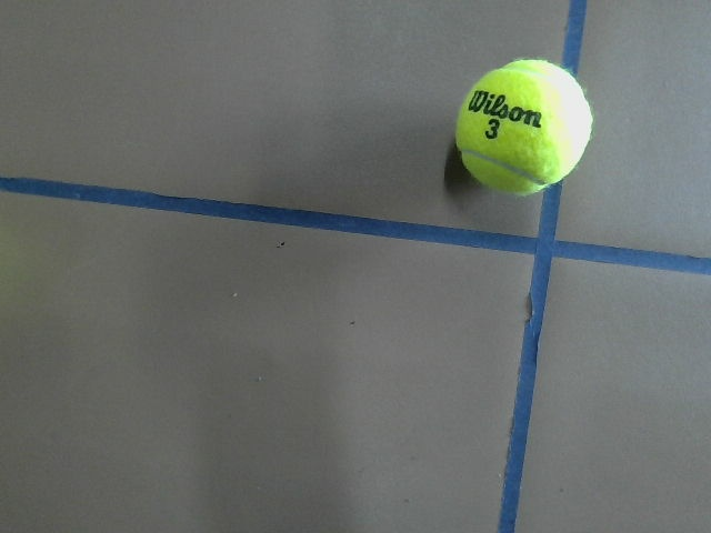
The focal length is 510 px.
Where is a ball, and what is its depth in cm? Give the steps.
Pixel: (524, 122)
Endpoints: (497, 69), (549, 185)
Size in pixels = sqrt((549 - 497)^2 + (185 - 69)^2) = 127 px
Physical size: about 6.4 cm
Depth = focal length * physical size / size in pixels = 510 * 6.4 / 127 = 25.7 cm
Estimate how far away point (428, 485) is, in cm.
31.8
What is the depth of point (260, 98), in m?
0.315
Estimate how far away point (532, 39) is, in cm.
30.9
